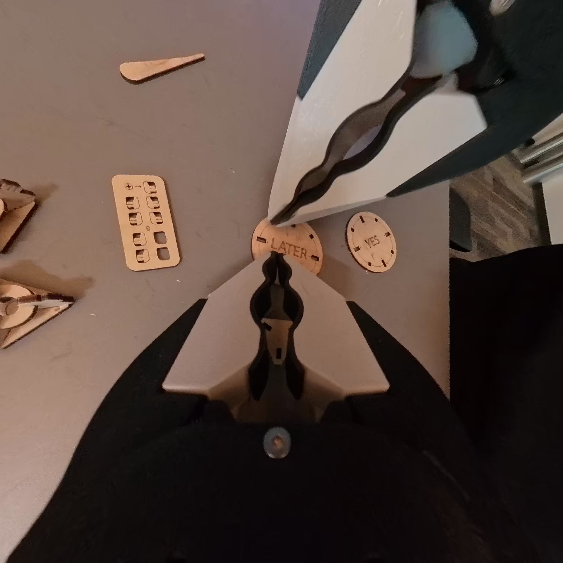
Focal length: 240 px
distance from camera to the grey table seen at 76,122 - 0.13 meters
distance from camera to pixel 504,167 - 2.16 meters
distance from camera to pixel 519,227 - 2.02 meters
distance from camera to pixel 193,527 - 0.04 meters
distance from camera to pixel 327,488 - 0.04 meters
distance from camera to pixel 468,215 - 0.40 meters
